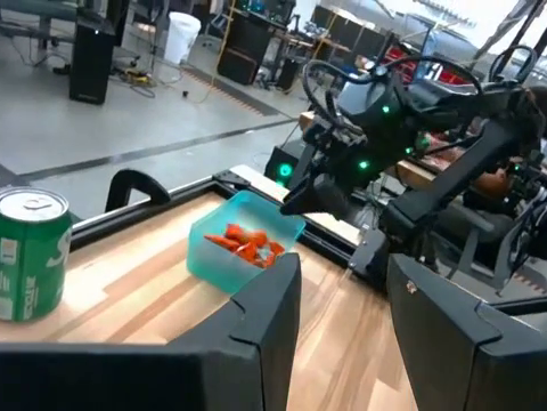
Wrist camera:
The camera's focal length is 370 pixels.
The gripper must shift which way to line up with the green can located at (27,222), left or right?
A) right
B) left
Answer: B
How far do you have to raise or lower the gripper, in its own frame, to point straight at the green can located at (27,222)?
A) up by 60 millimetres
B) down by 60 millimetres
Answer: B
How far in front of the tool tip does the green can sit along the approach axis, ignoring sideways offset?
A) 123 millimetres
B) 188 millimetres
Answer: B
